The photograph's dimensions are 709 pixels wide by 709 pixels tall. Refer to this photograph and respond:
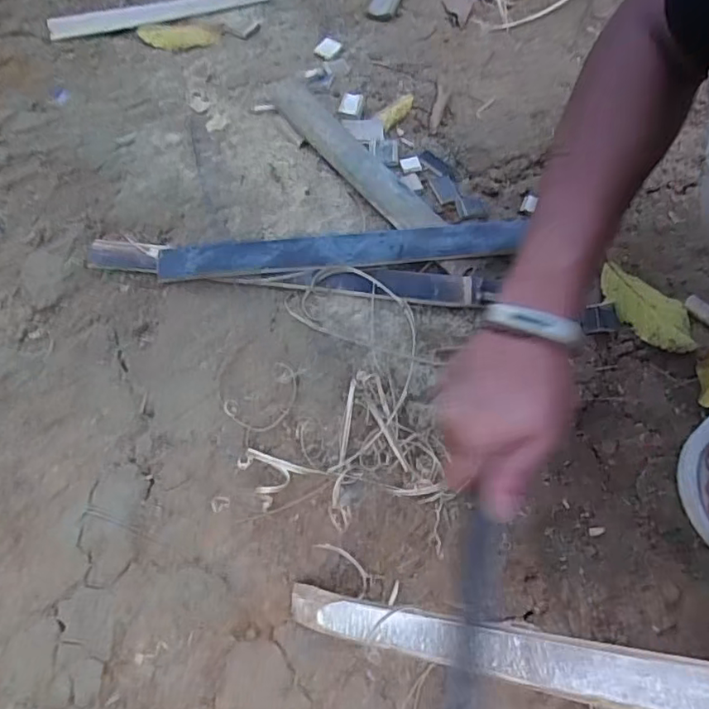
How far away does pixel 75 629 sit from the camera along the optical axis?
0.48 meters

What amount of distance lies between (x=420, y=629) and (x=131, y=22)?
0.78 m

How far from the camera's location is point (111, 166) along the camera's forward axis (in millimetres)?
637

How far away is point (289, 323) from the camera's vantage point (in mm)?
547

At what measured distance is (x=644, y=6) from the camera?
1.112ft

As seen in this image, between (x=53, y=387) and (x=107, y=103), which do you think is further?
(x=107, y=103)

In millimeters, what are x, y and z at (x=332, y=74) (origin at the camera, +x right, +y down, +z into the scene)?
(-25, -336, 680)

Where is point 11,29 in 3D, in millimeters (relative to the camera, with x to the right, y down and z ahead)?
(-433, -414, 748)

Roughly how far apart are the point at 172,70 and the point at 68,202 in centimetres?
22.3

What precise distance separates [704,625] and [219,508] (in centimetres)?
40.4

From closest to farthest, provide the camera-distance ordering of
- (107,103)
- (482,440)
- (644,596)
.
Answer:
(482,440), (644,596), (107,103)

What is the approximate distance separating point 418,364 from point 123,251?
31.1 cm

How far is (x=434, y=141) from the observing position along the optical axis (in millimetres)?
641

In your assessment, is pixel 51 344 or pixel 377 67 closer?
pixel 51 344

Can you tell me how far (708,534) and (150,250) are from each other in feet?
1.86

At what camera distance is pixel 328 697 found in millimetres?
453

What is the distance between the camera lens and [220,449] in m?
0.51

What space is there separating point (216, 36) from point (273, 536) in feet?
1.99

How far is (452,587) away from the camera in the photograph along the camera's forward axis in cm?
47.3

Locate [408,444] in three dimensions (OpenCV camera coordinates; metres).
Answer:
(0.047, 0.077, 0.501)

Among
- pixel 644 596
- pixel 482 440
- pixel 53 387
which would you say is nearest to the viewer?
pixel 482 440

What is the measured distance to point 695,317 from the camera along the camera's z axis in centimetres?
54.2

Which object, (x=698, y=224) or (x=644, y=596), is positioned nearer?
(x=644, y=596)
